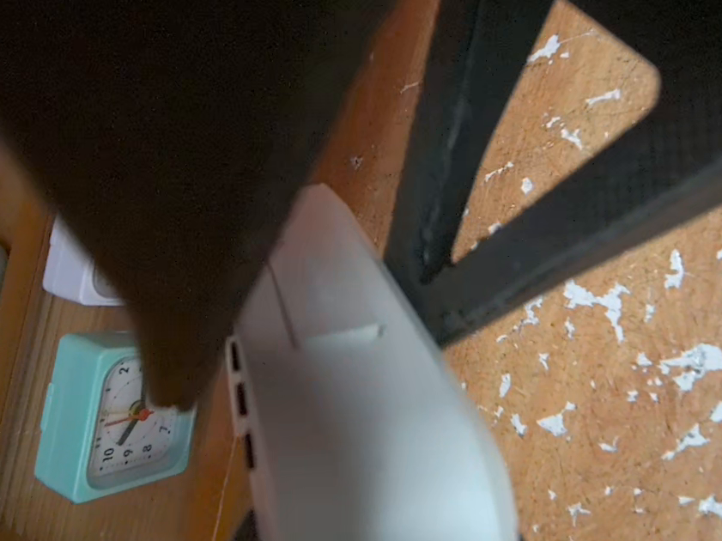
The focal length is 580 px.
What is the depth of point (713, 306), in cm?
22.1
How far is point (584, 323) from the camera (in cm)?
23.8
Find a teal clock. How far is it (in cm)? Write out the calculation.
Location: (112, 443)
Edge pixels: (43, 410), (192, 429)
Span in the image = sqrt((192 - 43)^2 + (429 - 410)^2) = 150 px
Real span: about 6.6 cm
Depth = focal length * real span / span in the image = 580 * 6.6 / 150 = 25.5 cm
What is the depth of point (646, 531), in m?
0.22
